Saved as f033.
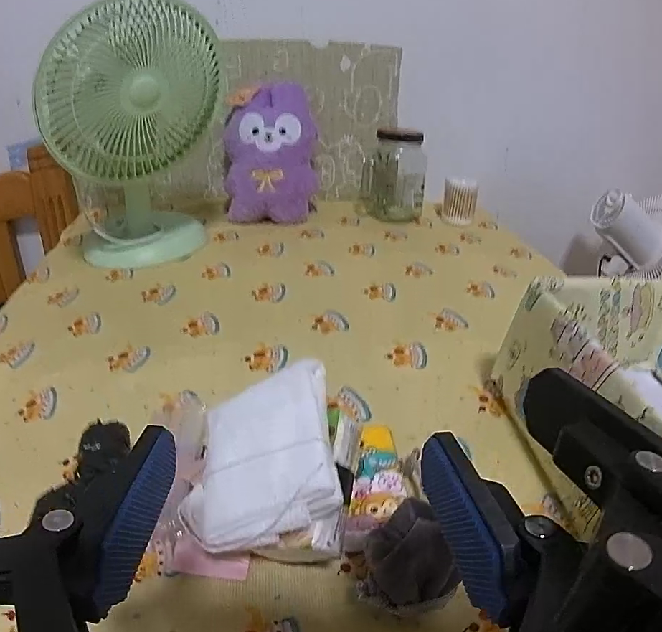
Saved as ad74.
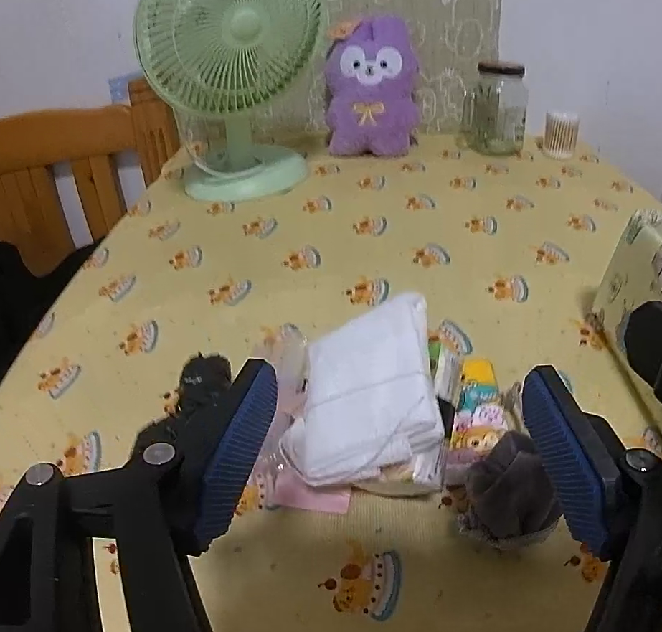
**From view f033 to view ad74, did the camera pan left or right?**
Left

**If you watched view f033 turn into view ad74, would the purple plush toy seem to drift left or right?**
Right

